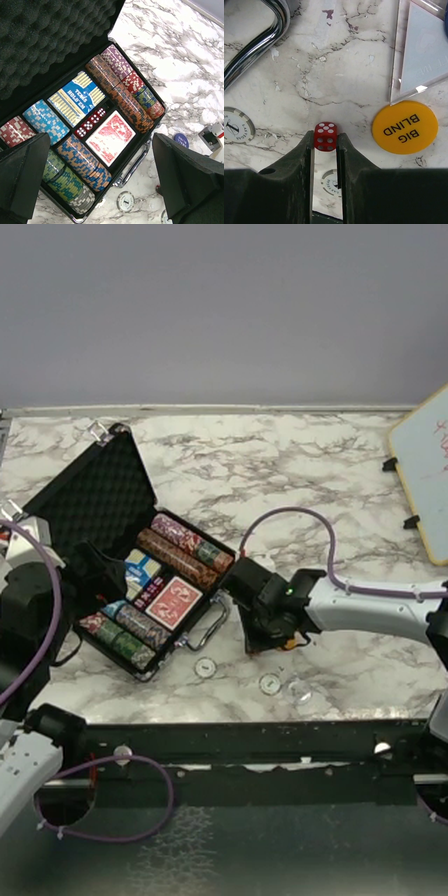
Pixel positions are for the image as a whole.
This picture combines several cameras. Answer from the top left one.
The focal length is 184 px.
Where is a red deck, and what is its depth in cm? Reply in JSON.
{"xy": [111, 137], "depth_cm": 34.8}
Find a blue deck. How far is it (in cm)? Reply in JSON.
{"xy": [77, 99], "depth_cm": 32.9}
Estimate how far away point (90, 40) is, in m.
0.344
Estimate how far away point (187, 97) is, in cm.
50.9
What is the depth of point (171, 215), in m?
0.105
